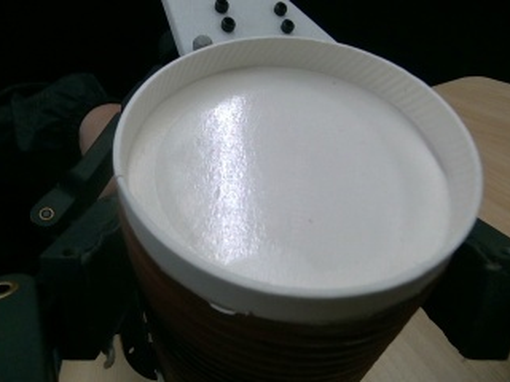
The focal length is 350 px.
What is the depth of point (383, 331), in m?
0.06
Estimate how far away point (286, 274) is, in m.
0.06
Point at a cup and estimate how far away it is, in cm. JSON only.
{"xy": [298, 171], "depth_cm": 7.6}
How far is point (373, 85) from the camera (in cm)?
8.9
